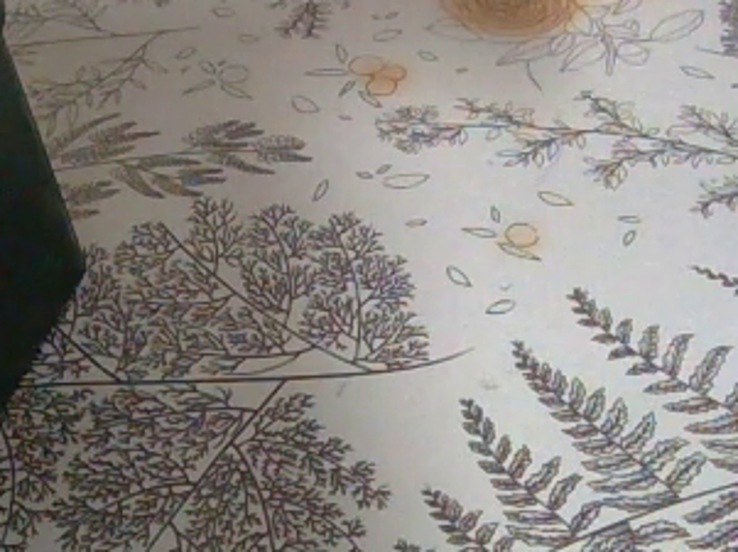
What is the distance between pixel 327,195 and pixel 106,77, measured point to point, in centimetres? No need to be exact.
8cm
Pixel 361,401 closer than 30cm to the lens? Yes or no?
Yes
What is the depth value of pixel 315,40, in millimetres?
272mm
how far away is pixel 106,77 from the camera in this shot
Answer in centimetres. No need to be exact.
26cm
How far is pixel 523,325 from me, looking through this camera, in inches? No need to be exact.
8in
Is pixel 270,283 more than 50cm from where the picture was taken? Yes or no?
No
